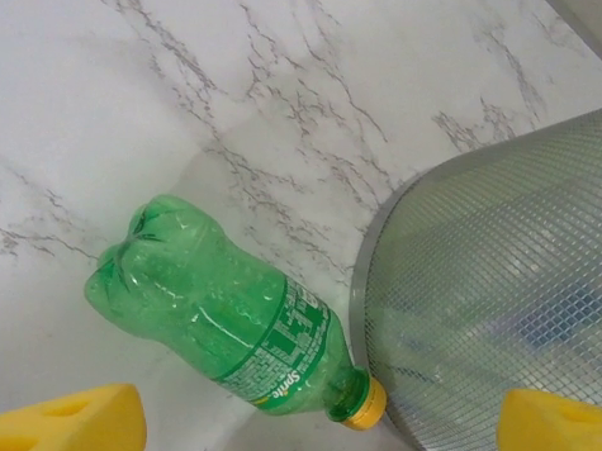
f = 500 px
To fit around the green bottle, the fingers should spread 56 mm.
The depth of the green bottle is 207 mm.
